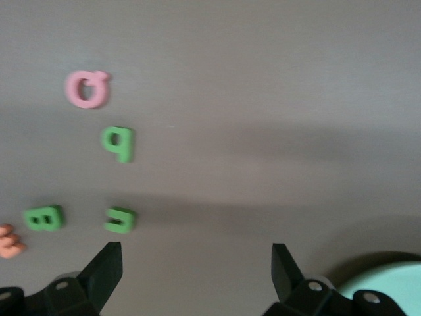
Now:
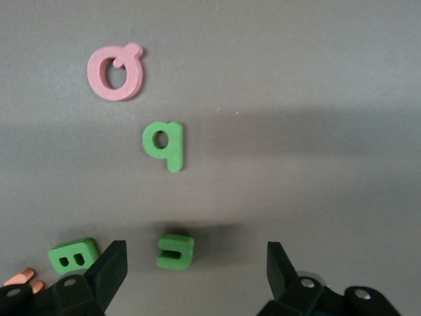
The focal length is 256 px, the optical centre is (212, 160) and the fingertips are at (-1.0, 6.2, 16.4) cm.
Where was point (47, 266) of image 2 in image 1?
[21, 223]
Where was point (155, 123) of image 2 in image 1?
[112, 127]
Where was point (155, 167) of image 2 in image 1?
[109, 158]
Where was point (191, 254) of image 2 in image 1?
[133, 222]
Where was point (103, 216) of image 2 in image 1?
[68, 189]
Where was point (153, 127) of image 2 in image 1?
[110, 130]
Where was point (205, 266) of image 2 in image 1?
[145, 231]
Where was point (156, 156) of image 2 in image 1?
[110, 150]
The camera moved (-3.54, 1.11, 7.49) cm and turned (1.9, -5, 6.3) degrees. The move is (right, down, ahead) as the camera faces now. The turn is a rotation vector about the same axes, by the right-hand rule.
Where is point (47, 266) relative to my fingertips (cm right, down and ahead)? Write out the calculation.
Match in image 1: (21, 223)
Lens distortion: small
Without the rotation = (21, 223) rotated by (-1.9, 5, -6.3) degrees = (60, 247)
Disparity in y = 247 − 266 = -19 px
Pixels from centre = 247 − 160 = 87 px
Depth = (focal length × move down − pixels from centre × move ahead) / disparity = (256 × 1.11 − 87 × 7.49) / (-19) = (284.16 − 651.63) / (-19) = -367.47 / (-19) = 19.3 cm
Right of the camera ≈ -12.6 cm
Down from the camera ≈ 8.1 cm
Offset = (right, down, depth) − fingertips = (-12.6, 8.1, 19.3) − (-1.0, 6.2, 16.4) = (-11.6, 1.9, 2.9) cm
If I closed now, would that point be between the fingertips? no
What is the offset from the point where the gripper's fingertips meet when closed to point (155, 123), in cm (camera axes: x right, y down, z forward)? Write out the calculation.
Match in image 1: (112, 127)
Lens distortion: small
Without the rotation = (112, 127) rotated by (-1.9, 5, -6.3) degrees = (135, 146)
Disparity in y = 146 − 123 = 23 px
Pixels from centre = 146 − 160 = -14 px
Depth = (focal length × move down − pixels from centre × move ahead) / disparity = (256 × 1.11 − (-14) × 7.49) / 23 = (284.16 − (-104.86)) / 23 = 389.02 / 23 = 16.9 cm
Right of the camera = (x − centre x) × depth / focal length = (155 − 212) × 16.9 / 256 = -3.8 cm
Down from the camera = (y − centre y) × depth / focal length = (123 − 160) × 16.9 / 256 = -2.4 cm
Offset = (right, down, depth) − fingertips = (-3.8, -2.4, 16.9) − (-1.0, 6.2, 16.4) = (-2.8, -8.6, 0.5) cm
If I closed now, would that point be between the fingertips? no
